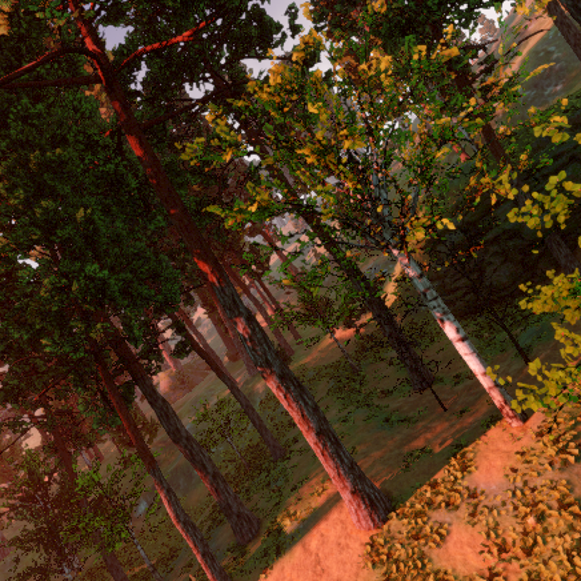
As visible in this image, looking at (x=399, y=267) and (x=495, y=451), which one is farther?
(x=399, y=267)

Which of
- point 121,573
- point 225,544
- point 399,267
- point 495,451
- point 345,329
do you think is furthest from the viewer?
point 345,329

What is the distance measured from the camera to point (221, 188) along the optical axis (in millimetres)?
22766

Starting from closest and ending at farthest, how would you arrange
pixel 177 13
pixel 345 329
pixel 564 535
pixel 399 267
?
pixel 564 535
pixel 177 13
pixel 399 267
pixel 345 329

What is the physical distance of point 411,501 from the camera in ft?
55.6

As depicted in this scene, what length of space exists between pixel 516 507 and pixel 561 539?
1.60 metres

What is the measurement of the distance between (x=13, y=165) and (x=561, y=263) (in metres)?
28.8

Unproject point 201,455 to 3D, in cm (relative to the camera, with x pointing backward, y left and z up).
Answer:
(-2078, 439, -783)

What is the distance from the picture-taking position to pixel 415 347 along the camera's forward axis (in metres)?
29.1

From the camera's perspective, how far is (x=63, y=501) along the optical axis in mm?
30714

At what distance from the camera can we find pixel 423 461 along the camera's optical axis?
61.1 ft

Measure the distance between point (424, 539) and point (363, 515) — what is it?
2.36m

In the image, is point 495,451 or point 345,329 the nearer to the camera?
point 495,451

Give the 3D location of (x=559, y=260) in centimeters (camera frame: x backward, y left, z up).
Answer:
(-2633, -1517, 186)

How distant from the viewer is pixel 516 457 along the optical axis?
15751 mm

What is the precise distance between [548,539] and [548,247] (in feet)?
59.4

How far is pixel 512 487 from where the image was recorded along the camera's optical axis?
14.9m

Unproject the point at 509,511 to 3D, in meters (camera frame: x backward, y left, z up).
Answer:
(-14.34, -6.49, -6.60)

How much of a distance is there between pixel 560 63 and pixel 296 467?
47298mm

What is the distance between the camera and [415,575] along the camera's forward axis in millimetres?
14291

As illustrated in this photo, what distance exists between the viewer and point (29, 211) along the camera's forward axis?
14959 millimetres

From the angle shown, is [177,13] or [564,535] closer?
[564,535]

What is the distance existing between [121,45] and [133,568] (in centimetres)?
3203
